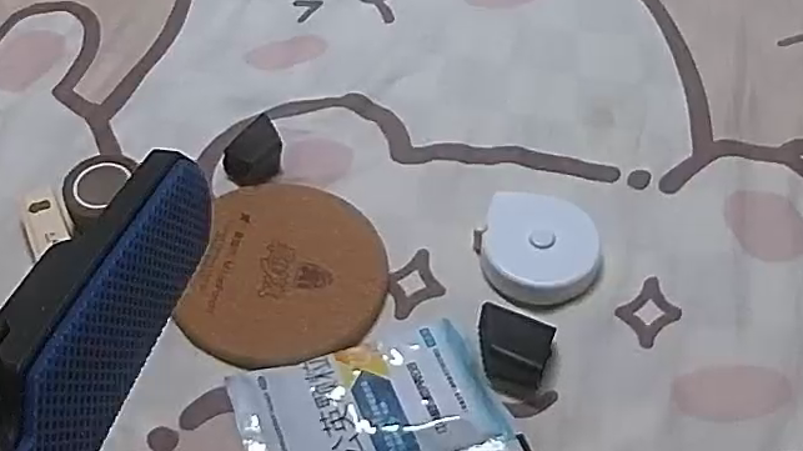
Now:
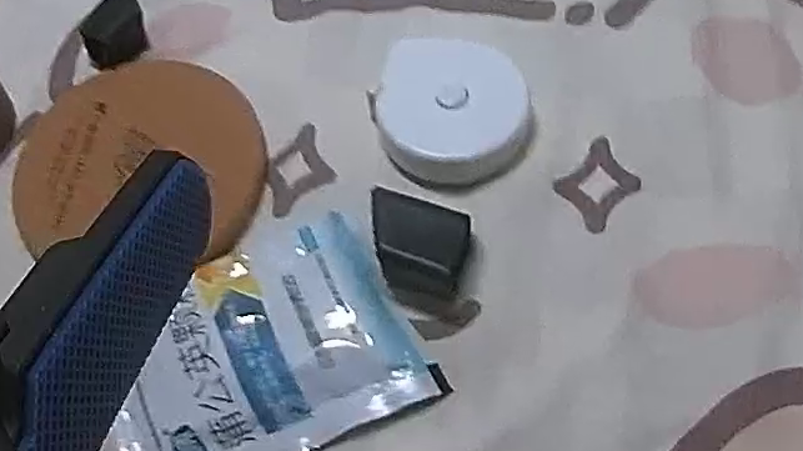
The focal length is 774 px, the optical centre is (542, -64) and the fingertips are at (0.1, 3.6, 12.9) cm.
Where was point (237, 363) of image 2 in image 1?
[369, 425]
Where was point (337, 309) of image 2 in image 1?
[451, 390]
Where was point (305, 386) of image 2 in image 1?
[423, 446]
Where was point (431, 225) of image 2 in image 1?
[526, 333]
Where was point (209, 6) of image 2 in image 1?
[333, 143]
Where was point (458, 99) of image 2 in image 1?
[547, 241]
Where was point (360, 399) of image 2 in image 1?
out of view
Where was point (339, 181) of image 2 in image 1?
[447, 296]
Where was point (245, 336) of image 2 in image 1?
[377, 406]
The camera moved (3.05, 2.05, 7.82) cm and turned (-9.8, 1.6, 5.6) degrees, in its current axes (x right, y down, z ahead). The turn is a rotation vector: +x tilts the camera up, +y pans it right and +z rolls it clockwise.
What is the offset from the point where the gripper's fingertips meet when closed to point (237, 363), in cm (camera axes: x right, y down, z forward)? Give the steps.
Match in image 1: (369, 425)
Lens distortion: too large to triangulate
Depth by eye ~ 17.9 cm
Right of the camera ~ -8.5 cm
Down from the camera ~ 11.9 cm
Offset = (right, down, depth) - fingertips = (-8.5, 11.9, 17.9) - (0.1, 3.6, 12.9) = (-8.6, 8.3, 5.0) cm
Between the fingers? no
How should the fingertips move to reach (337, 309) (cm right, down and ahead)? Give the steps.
Match in image 1: (451, 390)
Lens distortion: too large to triangulate
Depth by eye ~ 19.5 cm
Right of the camera ~ -5.8 cm
Down from the camera ~ 10.5 cm
Offset = (right, down, depth) - fingertips = (-5.8, 10.5, 19.5) - (0.1, 3.6, 12.9) = (-5.9, 6.9, 6.6) cm
Between the fingers? no
